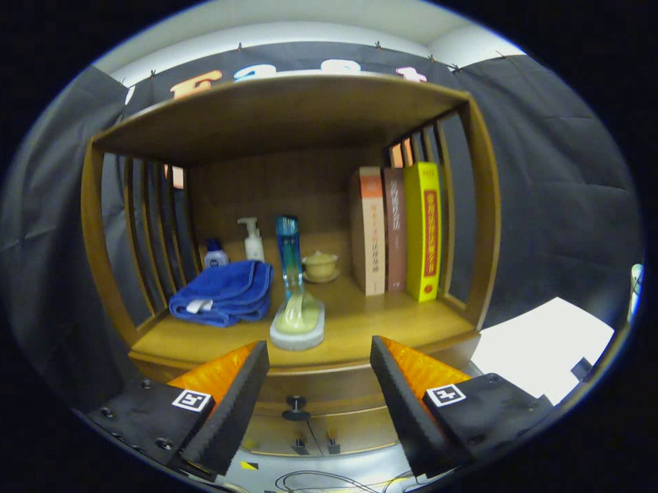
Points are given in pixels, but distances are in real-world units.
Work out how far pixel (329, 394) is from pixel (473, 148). Approximately 428 mm
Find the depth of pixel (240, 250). Approximately 559 mm
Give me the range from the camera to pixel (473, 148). Approximately 232 mm
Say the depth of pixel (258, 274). Approximately 407 mm
